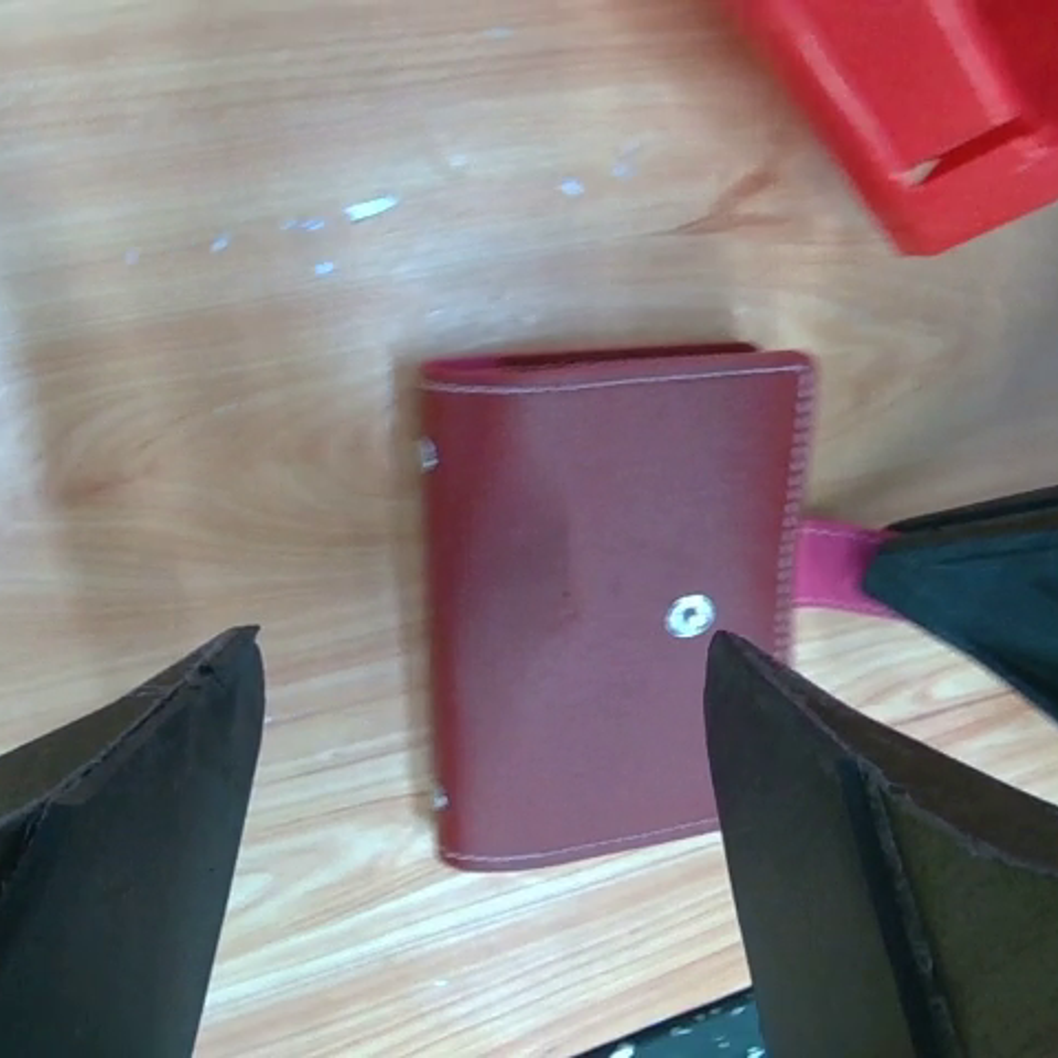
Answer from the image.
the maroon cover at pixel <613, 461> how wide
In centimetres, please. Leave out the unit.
7.6
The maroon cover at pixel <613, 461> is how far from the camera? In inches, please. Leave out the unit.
7.0
